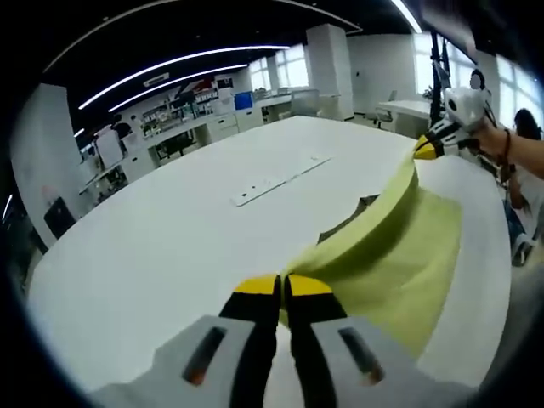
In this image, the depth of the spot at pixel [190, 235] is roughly 32.0 cm.
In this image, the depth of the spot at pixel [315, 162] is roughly 48.7 cm.
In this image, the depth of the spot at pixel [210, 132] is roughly 199.3 cm.
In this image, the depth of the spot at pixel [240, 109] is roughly 224.6 cm.
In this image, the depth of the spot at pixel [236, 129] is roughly 217.1 cm.
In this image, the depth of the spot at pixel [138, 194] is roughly 54.2 cm.
